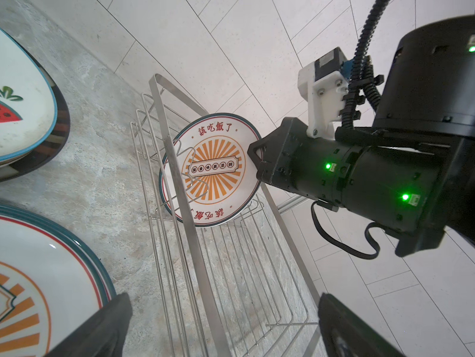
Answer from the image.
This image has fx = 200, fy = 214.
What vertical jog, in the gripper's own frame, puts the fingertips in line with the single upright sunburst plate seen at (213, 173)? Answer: down by 32 mm
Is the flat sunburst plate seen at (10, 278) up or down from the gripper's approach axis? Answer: down
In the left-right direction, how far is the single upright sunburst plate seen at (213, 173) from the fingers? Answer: left by 13 mm
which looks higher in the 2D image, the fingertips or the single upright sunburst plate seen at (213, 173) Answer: the single upright sunburst plate seen at (213, 173)
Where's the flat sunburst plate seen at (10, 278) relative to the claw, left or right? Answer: left
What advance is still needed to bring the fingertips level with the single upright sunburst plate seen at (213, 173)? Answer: 231 mm
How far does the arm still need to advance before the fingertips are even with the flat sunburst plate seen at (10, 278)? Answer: 43 mm
